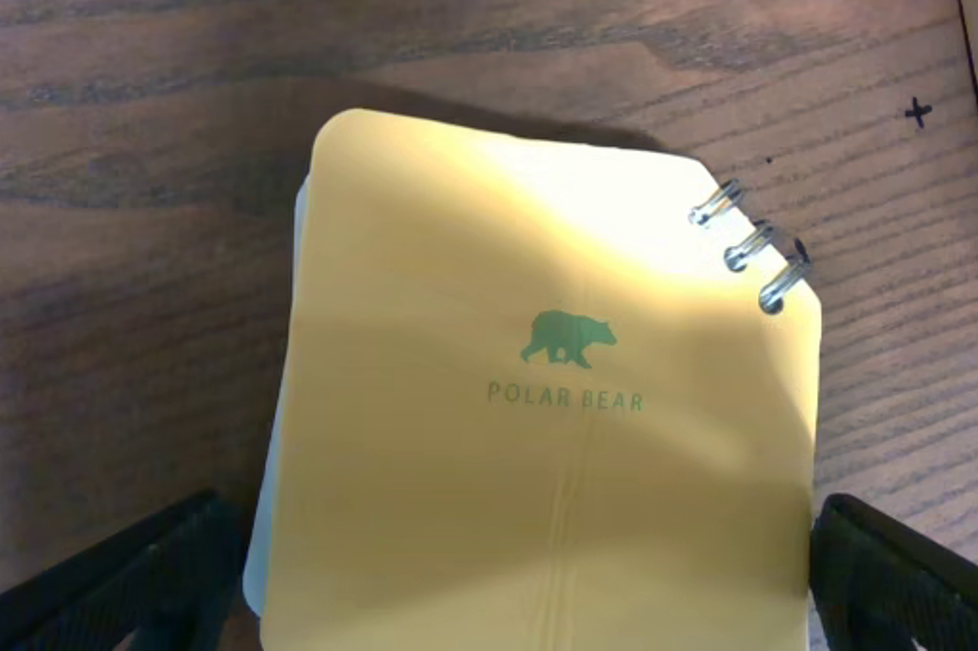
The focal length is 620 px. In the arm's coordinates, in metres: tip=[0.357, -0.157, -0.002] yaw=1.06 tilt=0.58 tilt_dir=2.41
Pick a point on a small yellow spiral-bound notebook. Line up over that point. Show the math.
Small yellow spiral-bound notebook: at (551, 396)
Spot straight below the gripper: (514, 527)
Error right in the image ≈ 0.004 m
Error up in the image ≈ 0.021 m
Image right, in the arm's axes = (cos(yaw), sin(yaw)) = (cos(1.06), sin(1.06)) = (0.489, 0.872)
Image up, in the arm's axes = (-sin(yaw), cos(yaw)) = (-0.872, 0.489)
Move = error right * image right + error up * image up = 0.004 * (0.489, 0.872) + 0.021 * (-0.872, 0.489) = (-0.016, 0.014) m
Goal = tip + move = (0.357, -0.157) + (-0.016, 0.014) = (0.341, -0.143) m
Distance to move = sqrt((-0.016)^2 + 0.014^2) = 0.021 m
Lined up before the move (within 0.02 m)? 0.021 >= 0.02, so no
